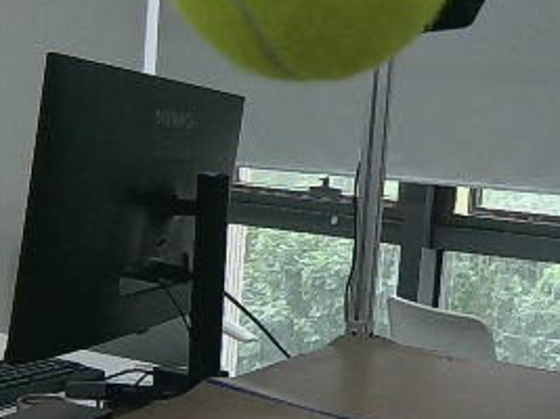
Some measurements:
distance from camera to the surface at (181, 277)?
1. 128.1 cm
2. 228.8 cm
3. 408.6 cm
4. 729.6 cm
1. 128.1 cm
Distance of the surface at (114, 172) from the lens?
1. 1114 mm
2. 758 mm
1. 1114 mm
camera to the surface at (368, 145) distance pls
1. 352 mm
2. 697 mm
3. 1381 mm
3. 1381 mm
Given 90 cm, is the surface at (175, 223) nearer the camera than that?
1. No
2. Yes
1. No
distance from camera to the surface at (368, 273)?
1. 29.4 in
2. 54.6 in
2. 54.6 in
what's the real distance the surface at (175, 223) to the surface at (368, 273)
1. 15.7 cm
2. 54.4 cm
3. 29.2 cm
3. 29.2 cm
